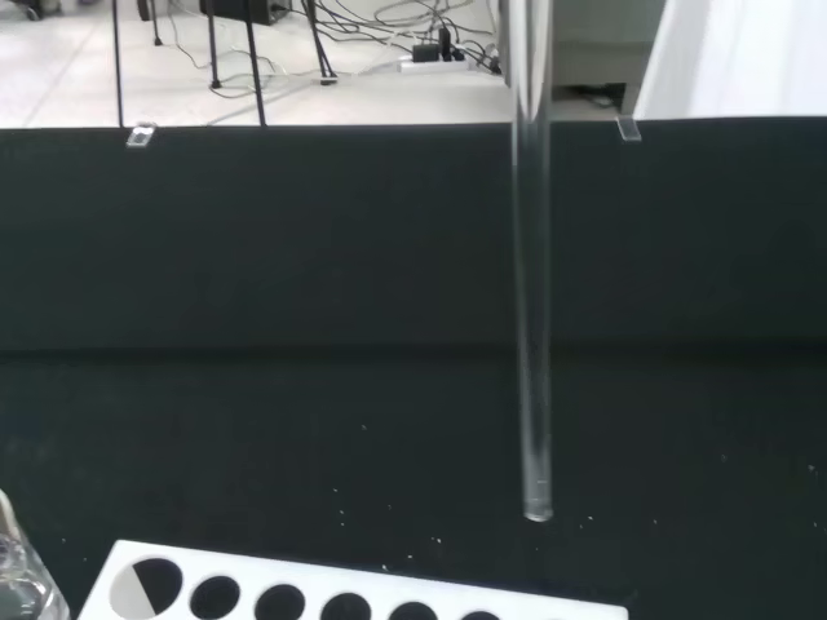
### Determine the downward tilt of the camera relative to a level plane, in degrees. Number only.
42

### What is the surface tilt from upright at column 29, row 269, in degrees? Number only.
90

